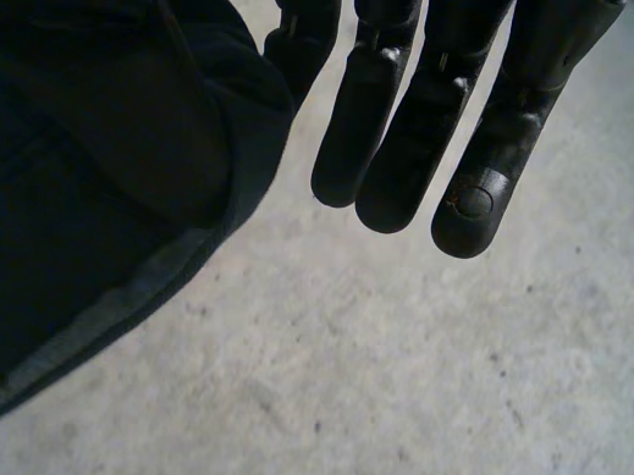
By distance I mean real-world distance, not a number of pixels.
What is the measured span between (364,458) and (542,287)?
374mm

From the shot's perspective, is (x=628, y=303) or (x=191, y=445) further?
(x=628, y=303)

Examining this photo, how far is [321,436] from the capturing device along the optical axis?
536 millimetres

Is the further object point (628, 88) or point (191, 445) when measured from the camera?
point (628, 88)

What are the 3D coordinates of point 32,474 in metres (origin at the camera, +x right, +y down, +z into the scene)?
(-0.265, 0.221, 0.441)

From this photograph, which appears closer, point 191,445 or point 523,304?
point 191,445

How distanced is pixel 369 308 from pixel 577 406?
32.9 centimetres

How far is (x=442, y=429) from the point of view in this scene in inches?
22.97

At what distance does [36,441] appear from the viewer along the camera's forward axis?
0.451 m

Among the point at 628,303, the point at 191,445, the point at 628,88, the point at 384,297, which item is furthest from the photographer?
the point at 628,88

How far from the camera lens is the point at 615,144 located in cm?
88.4

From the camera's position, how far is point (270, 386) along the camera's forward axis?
0.538 meters

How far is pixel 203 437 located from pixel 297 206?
11.69 inches

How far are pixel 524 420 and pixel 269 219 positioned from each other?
1.389 ft

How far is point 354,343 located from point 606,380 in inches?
15.50

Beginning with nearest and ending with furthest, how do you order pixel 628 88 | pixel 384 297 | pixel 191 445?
pixel 191 445 < pixel 384 297 < pixel 628 88

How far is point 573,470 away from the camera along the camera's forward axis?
2.031 ft

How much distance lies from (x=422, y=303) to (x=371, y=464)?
21.0 cm

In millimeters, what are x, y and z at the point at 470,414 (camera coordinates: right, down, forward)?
(194, 224, 602)

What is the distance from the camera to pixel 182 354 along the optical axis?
0.521m

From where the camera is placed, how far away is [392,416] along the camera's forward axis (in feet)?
1.869

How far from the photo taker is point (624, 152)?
2.906 ft

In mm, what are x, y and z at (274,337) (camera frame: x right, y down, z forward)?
(-50, 117, 560)
